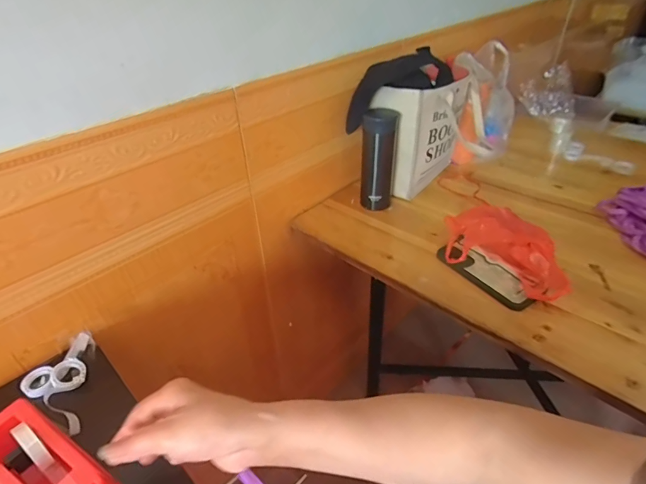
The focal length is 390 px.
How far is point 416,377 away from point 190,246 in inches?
33.28

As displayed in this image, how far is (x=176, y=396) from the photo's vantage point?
0.323 m

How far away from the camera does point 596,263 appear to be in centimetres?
65.0

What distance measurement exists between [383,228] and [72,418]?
55.4 centimetres

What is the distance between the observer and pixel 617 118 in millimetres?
1812

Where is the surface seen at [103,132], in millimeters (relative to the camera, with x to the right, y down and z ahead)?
(-268, -135, 478)

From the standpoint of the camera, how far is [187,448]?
0.961ft

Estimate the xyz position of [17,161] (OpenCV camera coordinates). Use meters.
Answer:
(-0.335, -0.089, 0.428)

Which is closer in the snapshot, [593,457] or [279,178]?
[593,457]

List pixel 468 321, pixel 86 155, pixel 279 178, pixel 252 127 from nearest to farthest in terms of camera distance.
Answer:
1. pixel 86 155
2. pixel 468 321
3. pixel 252 127
4. pixel 279 178

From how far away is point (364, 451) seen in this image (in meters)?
0.321

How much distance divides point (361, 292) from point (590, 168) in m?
0.647

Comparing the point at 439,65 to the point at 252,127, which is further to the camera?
the point at 439,65

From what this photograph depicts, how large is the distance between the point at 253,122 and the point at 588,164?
2.639ft

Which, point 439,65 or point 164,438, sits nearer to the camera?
point 164,438

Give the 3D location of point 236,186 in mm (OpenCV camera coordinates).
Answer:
(-147, -93, 661)

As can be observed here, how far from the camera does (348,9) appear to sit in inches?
43.90

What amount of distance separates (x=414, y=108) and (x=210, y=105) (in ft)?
1.233

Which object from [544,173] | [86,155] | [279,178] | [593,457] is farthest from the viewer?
[544,173]

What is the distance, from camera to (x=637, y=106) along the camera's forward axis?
190.4cm

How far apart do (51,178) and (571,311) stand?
71.0 centimetres

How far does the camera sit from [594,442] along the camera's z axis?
11.02 inches

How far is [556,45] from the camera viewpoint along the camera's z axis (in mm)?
1943
